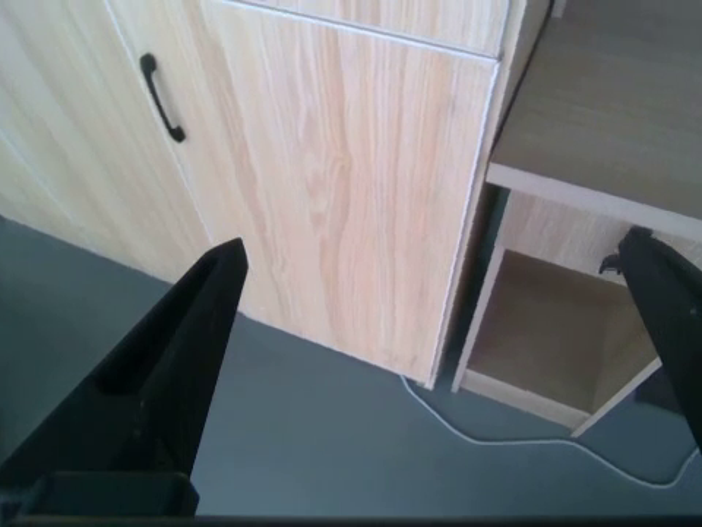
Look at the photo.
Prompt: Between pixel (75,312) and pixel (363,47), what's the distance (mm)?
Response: 1099 mm

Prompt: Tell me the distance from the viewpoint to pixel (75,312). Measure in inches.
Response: 48.9 in

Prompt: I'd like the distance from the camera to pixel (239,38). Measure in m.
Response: 0.509 m

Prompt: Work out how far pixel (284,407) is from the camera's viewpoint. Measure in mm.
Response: 1066 mm

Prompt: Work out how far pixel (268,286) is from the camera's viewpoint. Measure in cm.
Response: 90.7 cm

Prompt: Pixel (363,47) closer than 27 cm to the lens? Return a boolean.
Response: false

